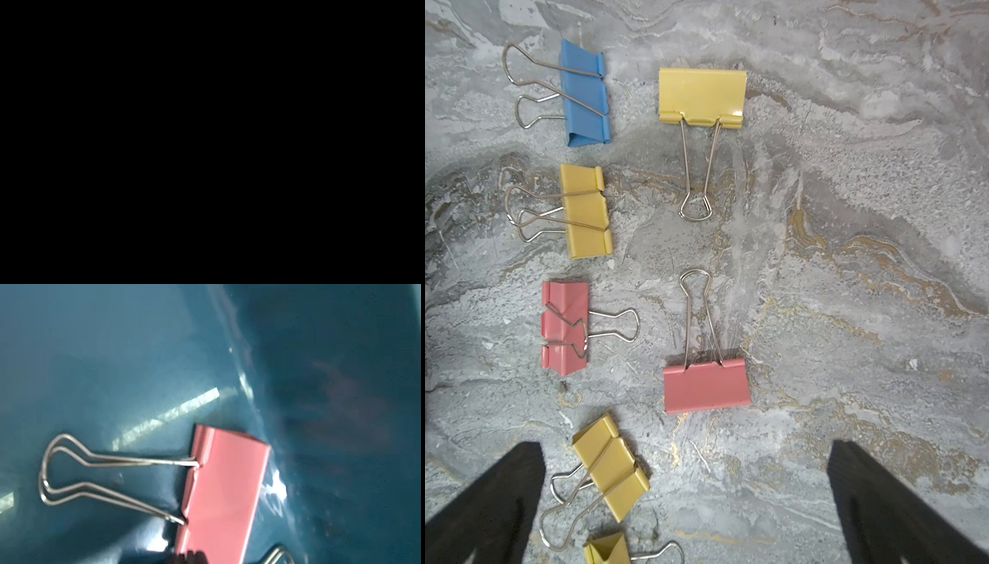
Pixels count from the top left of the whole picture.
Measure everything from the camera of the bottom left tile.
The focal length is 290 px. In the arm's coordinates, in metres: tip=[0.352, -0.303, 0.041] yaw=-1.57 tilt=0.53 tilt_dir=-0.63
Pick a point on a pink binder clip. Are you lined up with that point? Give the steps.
Pink binder clip: pixel (222, 500)
Spot straight below the gripper: (170, 534)
Error right in the image: about 0.017 m
Error up in the image: about 0.015 m
Image right, in the arm's axes = (cos(yaw), sin(yaw)) = (cos(-1.57), sin(-1.57)) = (0.001, -1.000)
Image up, in the arm's axes = (-sin(yaw), cos(yaw)) = (1.000, 0.001)
Move = error right * image right + error up * image up = 0.017 * (0.001, -1.000) + 0.015 * (1.000, 0.001) = (0.015, -0.017) m
New position = tip + move = (0.352, -0.303) + (0.015, -0.017) = (0.367, -0.320) m
Distance to move = sqrt(0.015^2 + (-0.017)^2) = 0.023 m
Lined up (within 0.02 m)? 0.023 >= 0.02, so no
